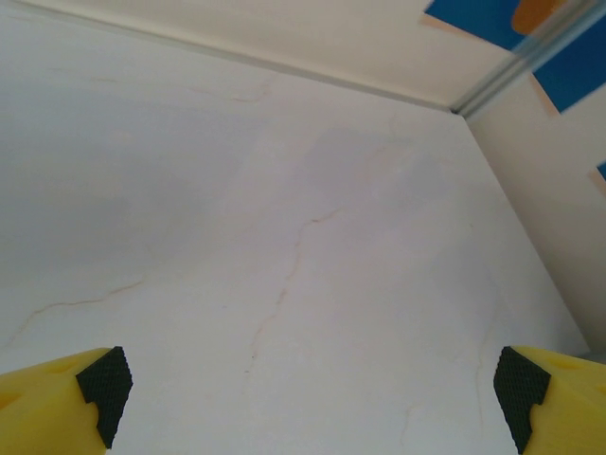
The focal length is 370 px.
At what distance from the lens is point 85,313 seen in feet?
0.848

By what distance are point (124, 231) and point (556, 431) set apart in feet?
0.984

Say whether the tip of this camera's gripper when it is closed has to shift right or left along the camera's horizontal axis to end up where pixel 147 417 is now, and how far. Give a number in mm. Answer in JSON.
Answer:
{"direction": "left", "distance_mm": 107}

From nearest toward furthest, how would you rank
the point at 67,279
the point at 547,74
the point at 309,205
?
1. the point at 67,279
2. the point at 309,205
3. the point at 547,74

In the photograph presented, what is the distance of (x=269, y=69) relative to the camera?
0.507 metres

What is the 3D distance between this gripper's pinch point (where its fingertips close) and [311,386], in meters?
0.245

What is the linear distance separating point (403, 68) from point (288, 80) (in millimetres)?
233

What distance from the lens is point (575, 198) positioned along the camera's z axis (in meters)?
0.626

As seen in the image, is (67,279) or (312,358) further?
(312,358)

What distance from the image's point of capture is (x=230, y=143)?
39.9 cm

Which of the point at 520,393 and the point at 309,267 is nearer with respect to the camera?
the point at 520,393

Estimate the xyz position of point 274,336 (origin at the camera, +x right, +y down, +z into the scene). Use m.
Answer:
(-0.025, 0.094, 0.321)

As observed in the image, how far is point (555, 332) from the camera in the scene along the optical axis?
21.39 inches

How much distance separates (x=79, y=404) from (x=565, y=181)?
76.0 cm

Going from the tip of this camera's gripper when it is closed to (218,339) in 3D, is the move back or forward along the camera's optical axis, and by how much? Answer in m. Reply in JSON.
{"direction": "forward", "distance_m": 0.202}

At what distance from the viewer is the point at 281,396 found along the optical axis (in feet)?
0.983

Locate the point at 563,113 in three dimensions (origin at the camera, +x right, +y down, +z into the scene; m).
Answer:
(0.450, -0.196, 0.636)

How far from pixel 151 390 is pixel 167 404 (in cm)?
1.4

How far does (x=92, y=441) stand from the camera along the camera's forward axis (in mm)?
80

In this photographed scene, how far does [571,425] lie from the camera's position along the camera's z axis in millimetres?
68

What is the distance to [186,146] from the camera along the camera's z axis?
0.368 m

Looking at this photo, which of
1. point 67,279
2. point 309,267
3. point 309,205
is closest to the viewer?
point 67,279

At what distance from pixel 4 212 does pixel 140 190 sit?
9.6cm

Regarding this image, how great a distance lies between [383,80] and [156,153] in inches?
17.20

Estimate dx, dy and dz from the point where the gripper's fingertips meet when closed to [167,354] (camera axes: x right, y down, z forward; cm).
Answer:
(-10.2, 5.9, 17.8)

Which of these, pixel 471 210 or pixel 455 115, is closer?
pixel 471 210

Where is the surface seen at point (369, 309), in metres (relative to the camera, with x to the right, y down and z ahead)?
(0.069, 0.086, 0.388)
